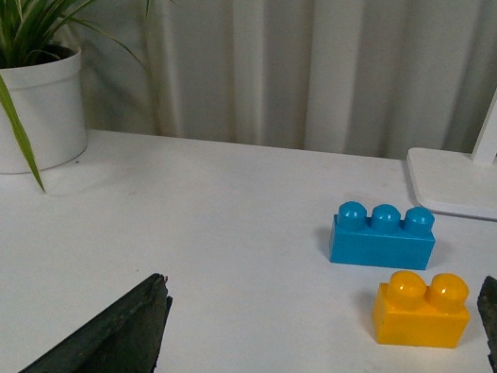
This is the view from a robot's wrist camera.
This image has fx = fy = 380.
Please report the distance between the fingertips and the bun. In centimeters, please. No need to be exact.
Not in this picture.
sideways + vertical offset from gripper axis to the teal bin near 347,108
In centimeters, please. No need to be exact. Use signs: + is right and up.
Teal bin not visible.
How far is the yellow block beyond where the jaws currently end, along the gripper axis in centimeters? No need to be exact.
13
